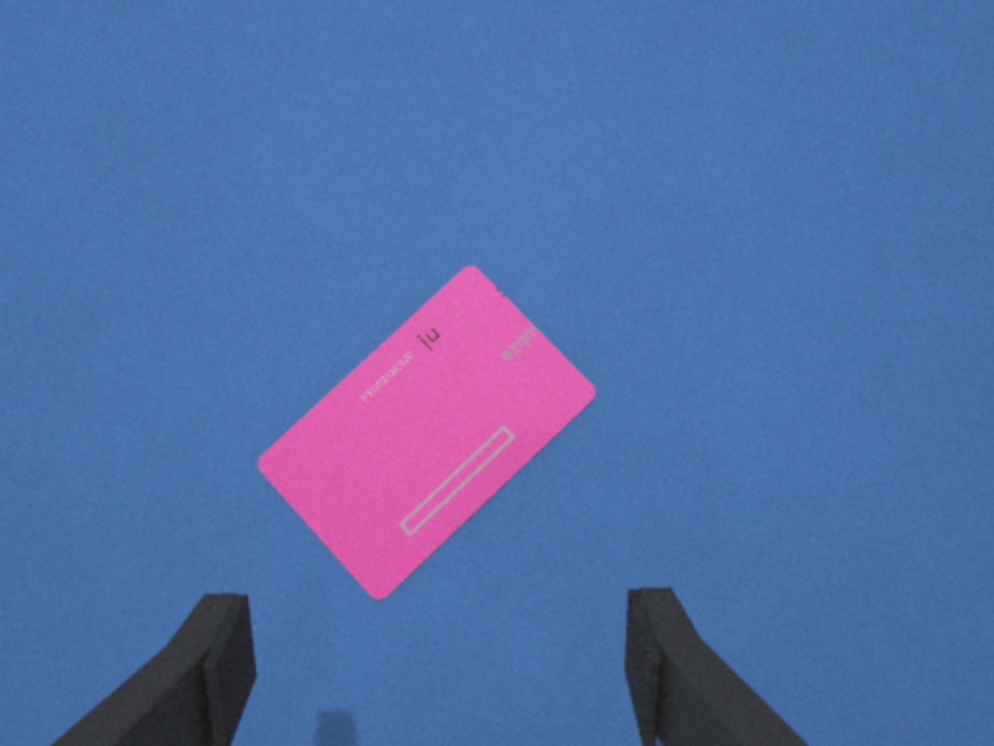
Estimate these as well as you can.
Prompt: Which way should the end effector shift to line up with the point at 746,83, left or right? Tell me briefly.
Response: Right.

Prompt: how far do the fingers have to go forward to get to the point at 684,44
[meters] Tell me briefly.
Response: 0.132 m ahead.

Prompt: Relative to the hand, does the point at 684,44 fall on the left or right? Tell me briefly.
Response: Right for the point at 684,44.

